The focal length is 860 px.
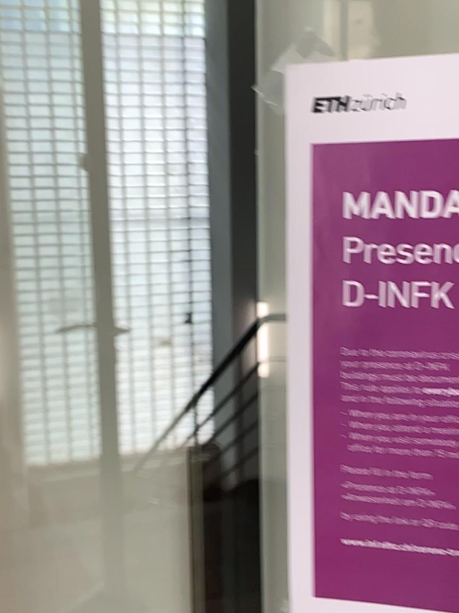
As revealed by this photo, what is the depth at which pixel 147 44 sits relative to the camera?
107 cm

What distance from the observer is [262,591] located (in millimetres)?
975

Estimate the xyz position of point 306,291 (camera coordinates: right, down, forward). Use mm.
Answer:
(39, -7, 438)

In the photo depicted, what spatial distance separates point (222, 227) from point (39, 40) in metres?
0.60

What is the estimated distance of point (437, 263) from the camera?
400 mm

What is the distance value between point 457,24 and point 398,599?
69 cm

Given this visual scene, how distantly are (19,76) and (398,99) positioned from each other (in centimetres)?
108

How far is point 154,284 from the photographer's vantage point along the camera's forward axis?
3.60 feet

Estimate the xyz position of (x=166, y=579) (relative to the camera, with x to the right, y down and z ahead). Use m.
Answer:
(-0.09, 0.37, 1.17)

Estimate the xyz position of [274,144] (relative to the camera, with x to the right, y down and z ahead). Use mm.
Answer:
(46, -166, 880)

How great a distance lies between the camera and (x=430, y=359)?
41cm

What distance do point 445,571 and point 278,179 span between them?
545 millimetres

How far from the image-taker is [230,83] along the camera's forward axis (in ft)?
2.78

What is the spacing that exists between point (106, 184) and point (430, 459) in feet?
2.71

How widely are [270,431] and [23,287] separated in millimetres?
671

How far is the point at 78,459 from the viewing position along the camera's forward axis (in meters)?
1.35

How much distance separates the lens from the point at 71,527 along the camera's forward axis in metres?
1.40

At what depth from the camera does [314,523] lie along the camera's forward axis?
17.6 inches
